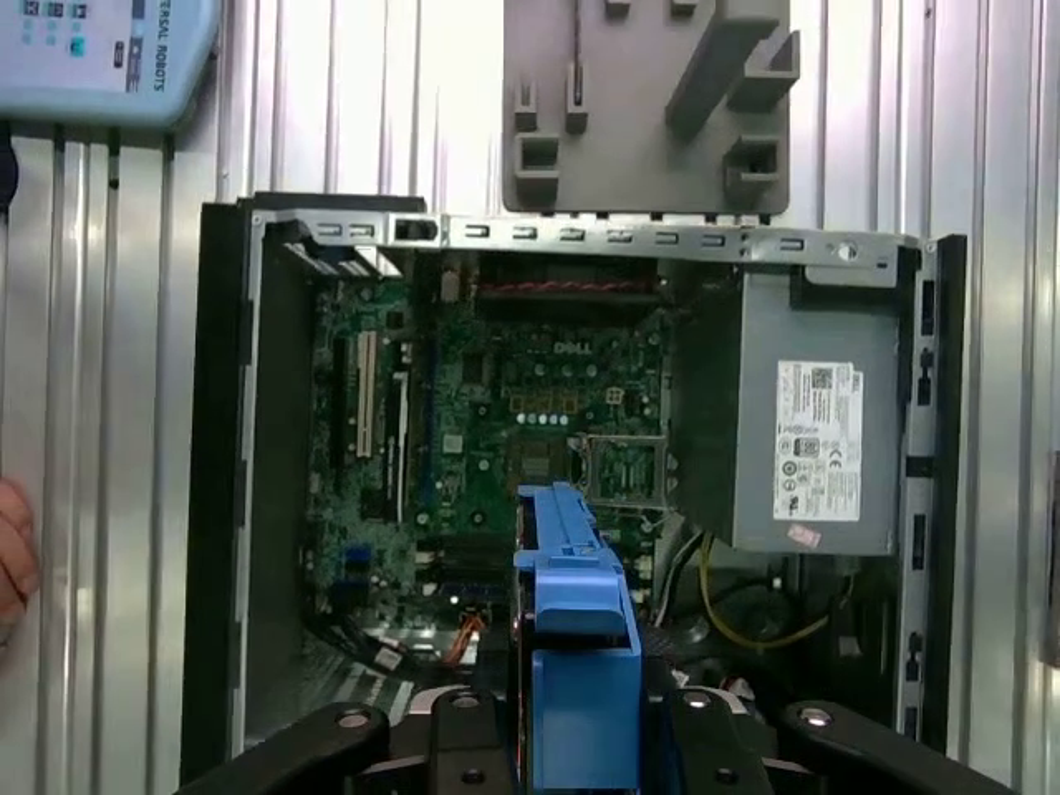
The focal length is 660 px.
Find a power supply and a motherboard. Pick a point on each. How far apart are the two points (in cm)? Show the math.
Power supply: pixel (795, 416), depth ≈ 32.1 cm
Motherboard: pixel (499, 431), depth ≈ 46.2 cm
Offset in the image plane ≈ 15.1 cm
Depth offset = 46.2 − 32.1 = 14.1 cm
Distance = √(offset in the image plane² + depth offset²) = √(15.1² + 14.1²) = 20.7 cm
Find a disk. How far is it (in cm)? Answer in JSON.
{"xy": [572, 615], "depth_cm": 12.7}
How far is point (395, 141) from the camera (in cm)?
48.3
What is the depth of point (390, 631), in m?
0.456
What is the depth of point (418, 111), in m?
0.484
